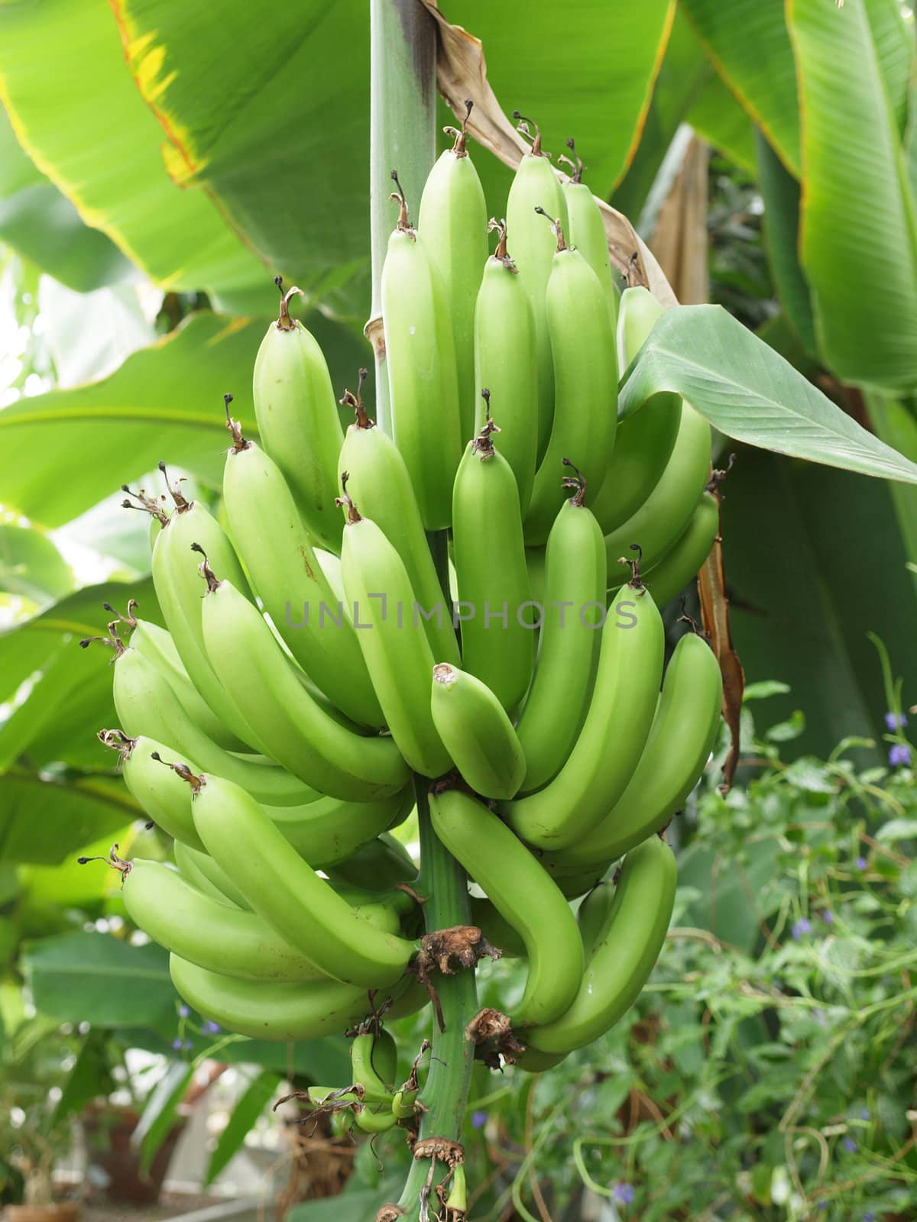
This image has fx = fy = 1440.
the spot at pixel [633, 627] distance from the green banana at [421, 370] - 0.160 metres.
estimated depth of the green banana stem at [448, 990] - 0.669 metres.
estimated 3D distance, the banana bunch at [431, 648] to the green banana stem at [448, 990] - 0.160 metres.
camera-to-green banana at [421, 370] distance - 0.694 metres.
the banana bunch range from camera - 0.689 metres.
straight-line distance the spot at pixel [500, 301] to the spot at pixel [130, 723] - 0.273 metres.
